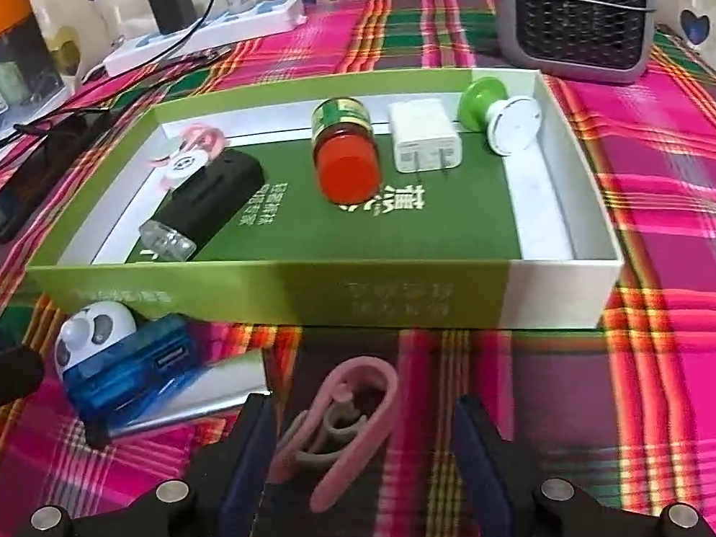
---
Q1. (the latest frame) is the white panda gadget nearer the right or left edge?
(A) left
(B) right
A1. A

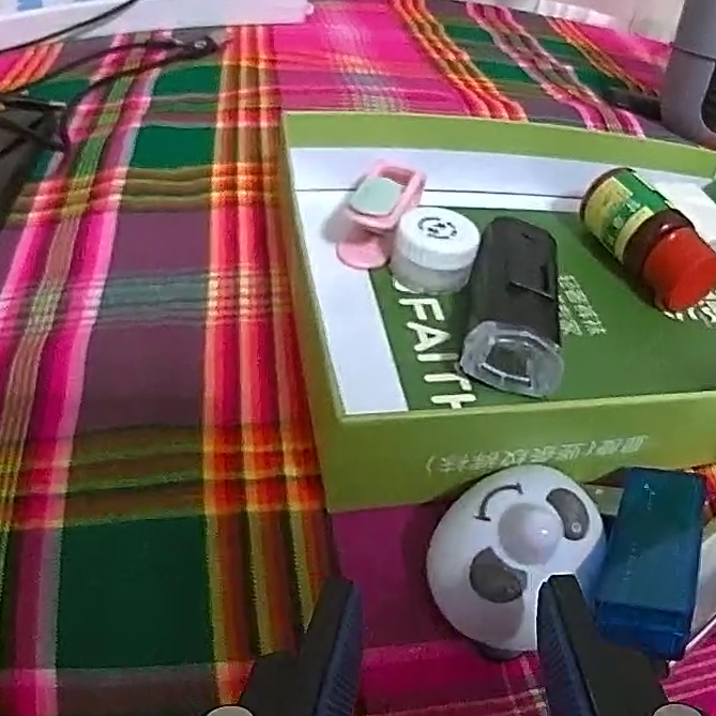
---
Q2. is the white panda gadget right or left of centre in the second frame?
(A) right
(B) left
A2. A

